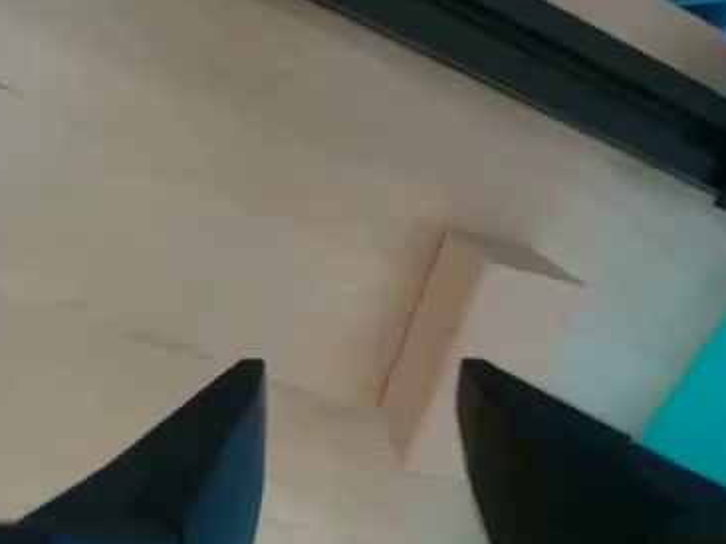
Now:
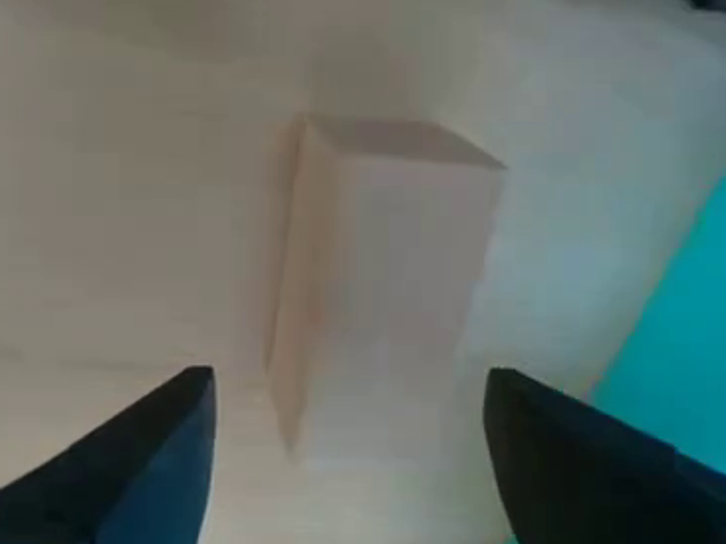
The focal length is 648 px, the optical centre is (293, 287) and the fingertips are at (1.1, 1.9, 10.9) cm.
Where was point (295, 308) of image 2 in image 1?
[420, 361]
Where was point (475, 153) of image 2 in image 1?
[561, 273]
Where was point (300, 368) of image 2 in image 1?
[416, 409]
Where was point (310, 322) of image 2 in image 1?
[430, 374]
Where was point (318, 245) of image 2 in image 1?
[450, 317]
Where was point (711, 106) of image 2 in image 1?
[721, 269]
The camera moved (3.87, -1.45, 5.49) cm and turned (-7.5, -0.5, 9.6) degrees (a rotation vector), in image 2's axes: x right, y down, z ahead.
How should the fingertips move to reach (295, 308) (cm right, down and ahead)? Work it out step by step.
Match in image 1: (420, 361)
Lens distortion: small
With the camera's turn undone = (420, 361) rotated by (7.5, 0.5, -9.6) degrees = (429, 254)
Parallax in x = 429 − 295 = 134 px
Pixels from centre = 429 − 293 = 136 px
Depth = (focal length × move right − pixels from centre × move ahead) / parallax = (648 × 3.87 − 136 × 5.49) / 134 = (2507.76 − 746.64) / 134 = 1761.12 / 134 = 13.1 cm
Right of the camera = (x − centre x) × depth / focal length = (295 − 293) × 13.1 / 648 = 0.0 cm
Down from the camera = (y − centre y) × depth / focal length = (308 − 287) × 13.1 / 648 = 0.4 cm
Offset = (right, down, depth) − fingertips = (0.0, 0.4, 13.1) − (1.1, 1.9, 10.9) = (-1.1, -1.5, 2.2) cm
Between the fingers? no
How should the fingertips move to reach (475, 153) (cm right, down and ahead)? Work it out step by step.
Match in image 1: (561, 273)
Lens distortion: small
With the camera's turn undone = (561, 273) rotated by (7.5, 0.5, -9.6) degrees = (559, 141)
Parallax in x = 559 − 475 = 84 px
Pixels from centre = 559 − 293 = 266 px
Depth = (focal length × move right − pixels from centre × move ahead) / parallax = (648 × 3.87 − 266 × 5.49) / 84 = (2507.76 − 1460.34) / 84 = 1047.42 / 84 = 12.5 cm
Right of the camera = (x − centre x) × depth / focal length = (475 − 293) × 12.5 / 648 = 3.5 cm
Down from the camera = (y − centre y) × depth / focal length = (153 − 287) × 12.5 / 648 = -2.6 cm
Offset = (right, down, depth) − fingertips = (3.5, -2.6, 12.5) − (1.1, 1.9, 10.9) = (2.4, -4.5, 1.6) cm
Between the fingers? no
